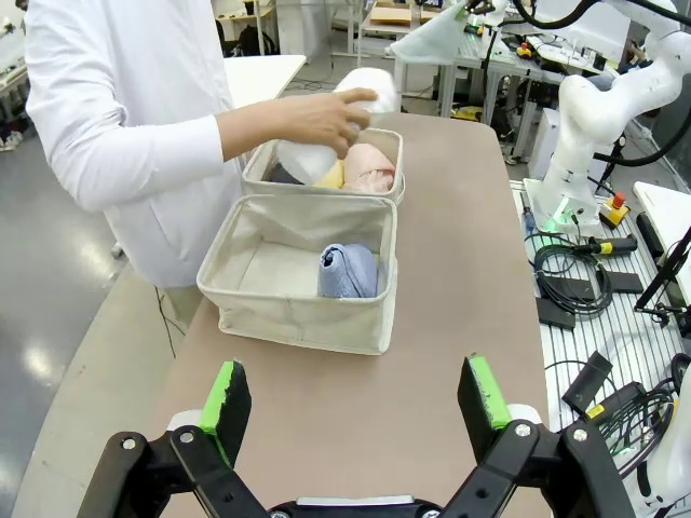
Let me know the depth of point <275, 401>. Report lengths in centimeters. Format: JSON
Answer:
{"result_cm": 54.2}
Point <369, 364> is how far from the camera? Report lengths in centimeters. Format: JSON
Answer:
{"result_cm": 58.4}
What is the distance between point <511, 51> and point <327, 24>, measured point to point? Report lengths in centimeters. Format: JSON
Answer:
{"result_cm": 318.1}
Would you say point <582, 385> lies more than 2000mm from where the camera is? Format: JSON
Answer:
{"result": false}
